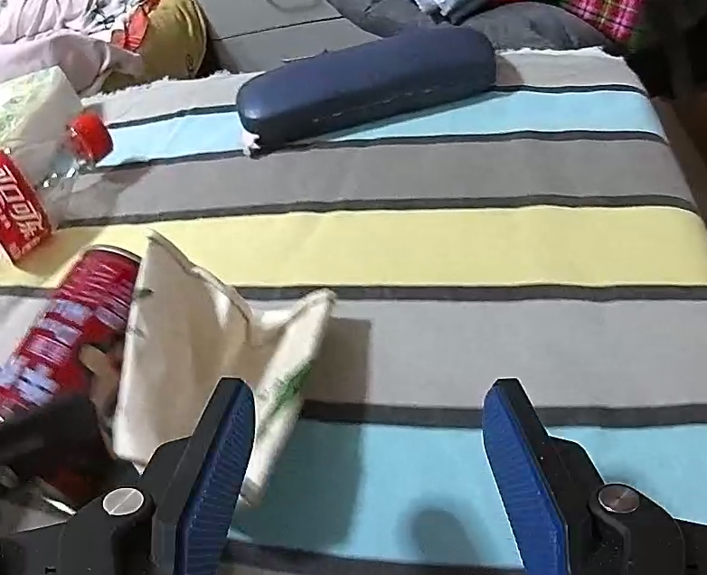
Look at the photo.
Depth to the surface at (13,56), please. Tell me briefly.
Estimated at 65.8 cm.

Which is at less depth: the surface at (476,536) or the surface at (334,64)? Tell me briefly.
The surface at (476,536) is the nearer one.

How much distance separates the camera from the surface at (640,525)? Tell me briefly.
About 6.9 cm.

Estimate the real-world distance between the surface at (476,536) and the surface at (279,149). Tell me briefly.
~22.1 cm

The surface at (279,149) and the surface at (61,114): which is further from the camera? Tell me briefly.
The surface at (61,114) is further away.

Looking at this photo, what's the depth of the surface at (371,342)? Tell me briefly.
That's 19.6 cm.

